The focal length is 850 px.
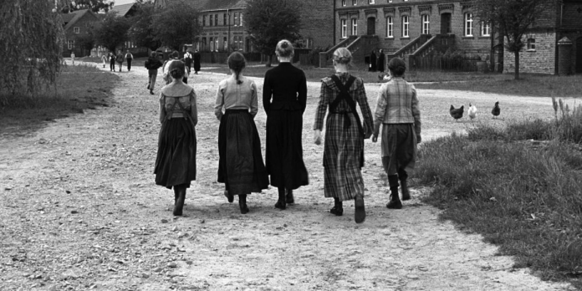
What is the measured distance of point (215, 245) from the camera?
8.24m

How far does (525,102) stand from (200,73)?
3309 cm

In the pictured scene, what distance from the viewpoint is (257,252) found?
26.2ft

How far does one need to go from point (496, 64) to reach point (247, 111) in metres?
45.0

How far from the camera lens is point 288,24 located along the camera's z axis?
6856 centimetres

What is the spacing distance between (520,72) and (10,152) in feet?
130

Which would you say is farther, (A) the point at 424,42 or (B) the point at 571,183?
(A) the point at 424,42

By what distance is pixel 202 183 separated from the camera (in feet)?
39.9

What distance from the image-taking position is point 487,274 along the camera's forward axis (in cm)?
710

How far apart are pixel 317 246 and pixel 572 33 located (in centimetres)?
4297

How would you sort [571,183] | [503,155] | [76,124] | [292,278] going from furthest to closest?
[76,124], [503,155], [571,183], [292,278]

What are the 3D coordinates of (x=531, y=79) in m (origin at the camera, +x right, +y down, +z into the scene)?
(11.21, -3.07, 39.66)

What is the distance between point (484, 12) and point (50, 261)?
109 feet

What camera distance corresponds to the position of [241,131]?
9883mm

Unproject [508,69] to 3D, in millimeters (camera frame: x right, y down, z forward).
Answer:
(12914, -4524, 50594)

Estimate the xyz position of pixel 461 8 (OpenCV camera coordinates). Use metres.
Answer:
(11.47, -9.22, 57.19)

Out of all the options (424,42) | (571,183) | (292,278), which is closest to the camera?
(292,278)

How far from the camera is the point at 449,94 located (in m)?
30.9

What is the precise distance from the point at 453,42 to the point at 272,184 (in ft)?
163

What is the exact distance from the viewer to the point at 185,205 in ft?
34.3

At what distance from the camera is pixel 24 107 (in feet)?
78.2

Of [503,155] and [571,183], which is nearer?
[571,183]

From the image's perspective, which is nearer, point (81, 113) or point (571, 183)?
point (571, 183)
